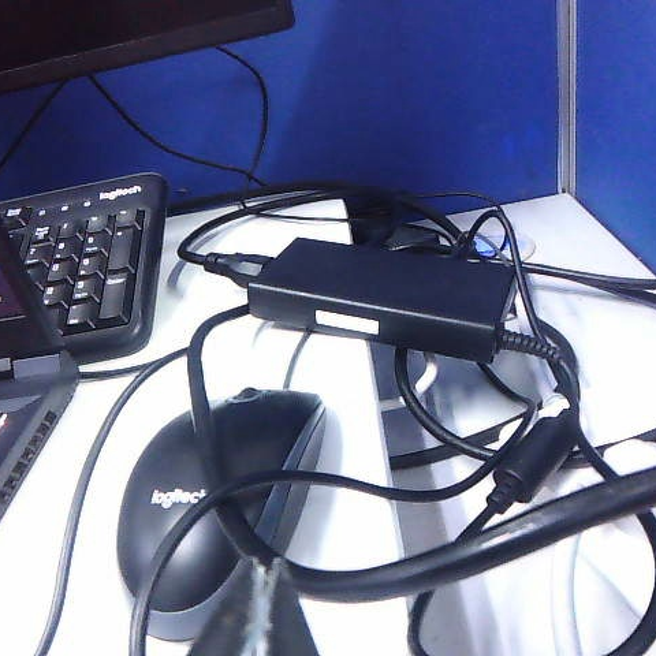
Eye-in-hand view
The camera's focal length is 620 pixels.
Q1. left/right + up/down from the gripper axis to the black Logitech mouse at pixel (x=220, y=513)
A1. left 0.8 inches, then down 2.1 inches

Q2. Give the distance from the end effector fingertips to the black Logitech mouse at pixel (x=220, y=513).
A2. ~3.2 inches

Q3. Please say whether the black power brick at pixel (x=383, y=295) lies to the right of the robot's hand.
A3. yes

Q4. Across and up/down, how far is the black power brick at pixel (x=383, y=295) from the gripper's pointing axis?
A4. right 1.4 inches, then down 2.7 inches

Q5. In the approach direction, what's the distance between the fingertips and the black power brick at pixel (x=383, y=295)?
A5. ~8.4 inches

